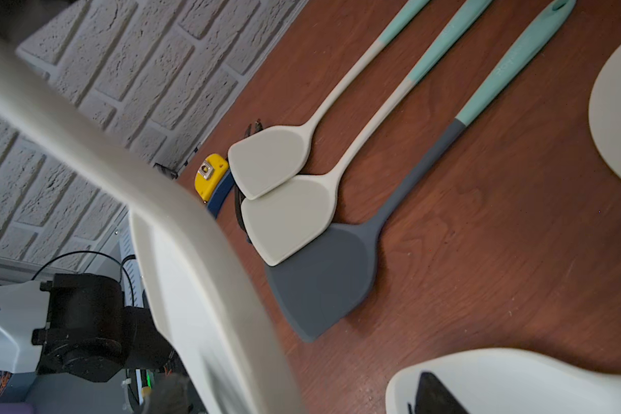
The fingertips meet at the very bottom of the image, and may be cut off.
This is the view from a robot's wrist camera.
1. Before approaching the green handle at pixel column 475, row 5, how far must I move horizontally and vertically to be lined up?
Needs 5.9 inches to the right and 3.8 inches up to point at the green handle at pixel column 475, row 5.
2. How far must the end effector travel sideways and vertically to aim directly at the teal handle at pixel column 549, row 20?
Adjust 7.2 inches to the right and 3.4 inches up.
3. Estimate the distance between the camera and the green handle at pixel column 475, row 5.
Estimated at 11.7 inches.
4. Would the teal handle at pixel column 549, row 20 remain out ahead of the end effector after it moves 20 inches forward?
No.
